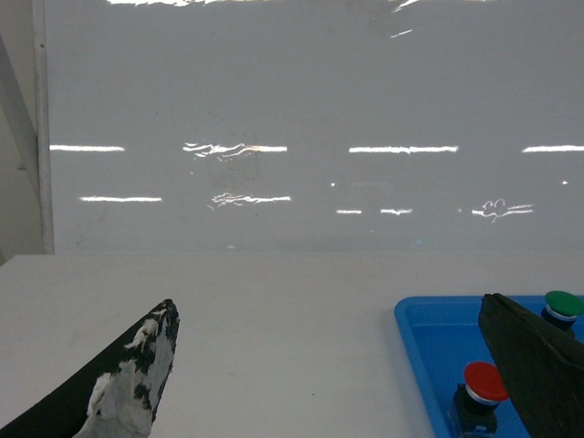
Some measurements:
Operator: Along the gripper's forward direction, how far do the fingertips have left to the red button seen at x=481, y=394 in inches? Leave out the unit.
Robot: 4.6
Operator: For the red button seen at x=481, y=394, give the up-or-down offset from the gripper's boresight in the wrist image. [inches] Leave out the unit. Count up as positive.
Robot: -8.1
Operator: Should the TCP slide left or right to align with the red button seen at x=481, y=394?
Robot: right
